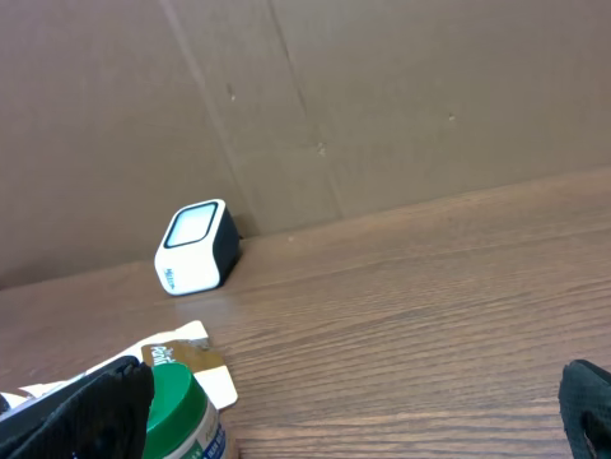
### To bring the camera into contact with one of the green-lidded jar or the white barcode scanner, which needs more travel?
The white barcode scanner

### If both were identical tools, which would look larger to this wrist camera, the green-lidded jar or the white barcode scanner?
The green-lidded jar

### After a top-bottom mirror of this image, would the white barcode scanner sit in the left or right half?
Left

